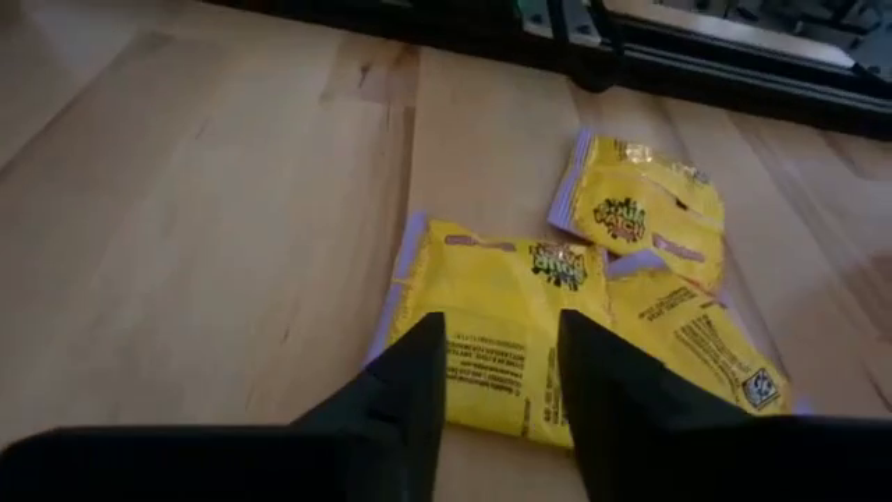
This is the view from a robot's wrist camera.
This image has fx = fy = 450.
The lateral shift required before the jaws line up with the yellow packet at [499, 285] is 6 mm right.
